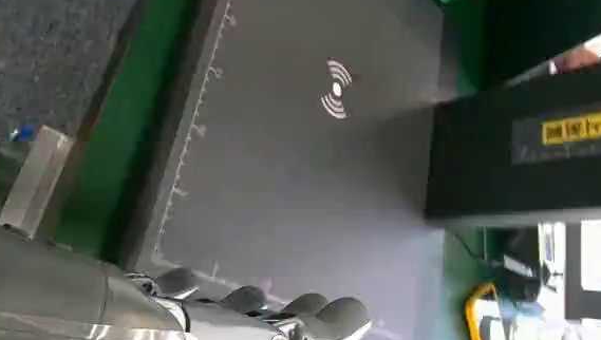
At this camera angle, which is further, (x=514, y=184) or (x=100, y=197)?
(x=514, y=184)

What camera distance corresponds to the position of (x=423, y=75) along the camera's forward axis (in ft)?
1.991

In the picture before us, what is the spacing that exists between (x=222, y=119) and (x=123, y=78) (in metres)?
0.078

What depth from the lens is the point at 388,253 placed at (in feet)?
1.566

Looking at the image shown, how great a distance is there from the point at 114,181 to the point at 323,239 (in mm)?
189

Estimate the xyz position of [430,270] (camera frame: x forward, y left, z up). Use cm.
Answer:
(53.5, -14.6, -11.5)

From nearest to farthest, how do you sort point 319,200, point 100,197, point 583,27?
1. point 100,197
2. point 319,200
3. point 583,27

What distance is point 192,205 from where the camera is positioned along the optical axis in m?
0.312

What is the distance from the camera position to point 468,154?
0.540m

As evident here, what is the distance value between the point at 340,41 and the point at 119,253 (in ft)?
1.008

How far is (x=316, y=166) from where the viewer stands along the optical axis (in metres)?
0.416

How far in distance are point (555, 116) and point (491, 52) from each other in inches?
14.49

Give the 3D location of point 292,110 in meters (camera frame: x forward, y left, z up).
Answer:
(0.403, 0.009, 0.052)

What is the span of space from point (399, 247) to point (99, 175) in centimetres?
32.2

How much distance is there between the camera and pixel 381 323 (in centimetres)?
45.1

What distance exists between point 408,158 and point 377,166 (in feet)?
0.220

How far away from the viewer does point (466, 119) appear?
22.16 inches

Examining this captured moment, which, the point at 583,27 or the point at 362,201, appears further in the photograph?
the point at 583,27

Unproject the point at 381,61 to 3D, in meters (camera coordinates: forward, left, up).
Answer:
(0.532, -0.090, 0.122)

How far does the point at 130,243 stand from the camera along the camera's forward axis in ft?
0.937

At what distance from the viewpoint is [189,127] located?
12.63 inches

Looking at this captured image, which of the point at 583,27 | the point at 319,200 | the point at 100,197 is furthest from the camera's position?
the point at 583,27

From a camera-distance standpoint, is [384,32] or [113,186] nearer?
[113,186]
